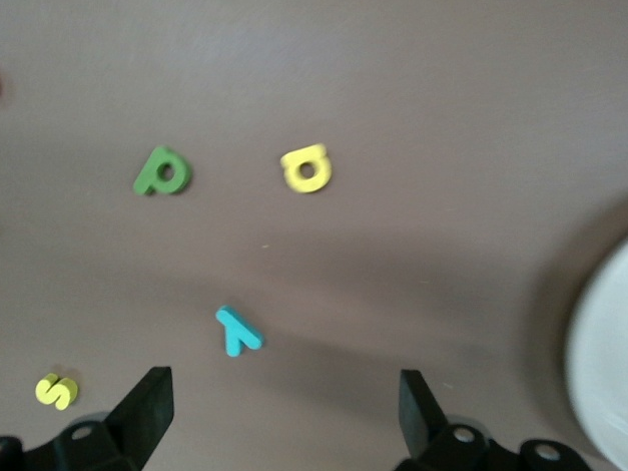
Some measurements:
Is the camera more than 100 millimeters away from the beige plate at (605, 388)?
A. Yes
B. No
A
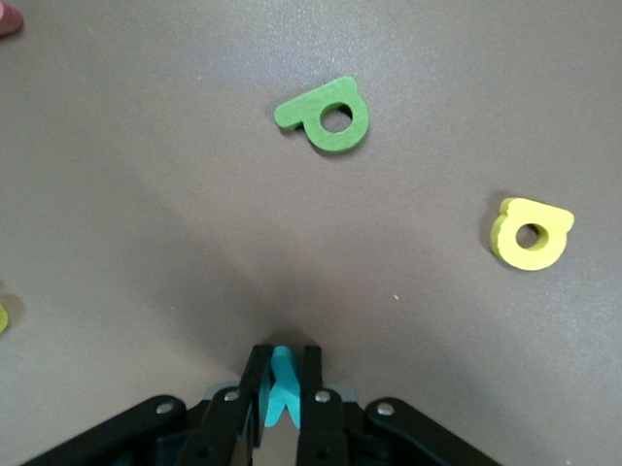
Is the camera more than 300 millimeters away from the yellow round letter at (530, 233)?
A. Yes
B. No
B
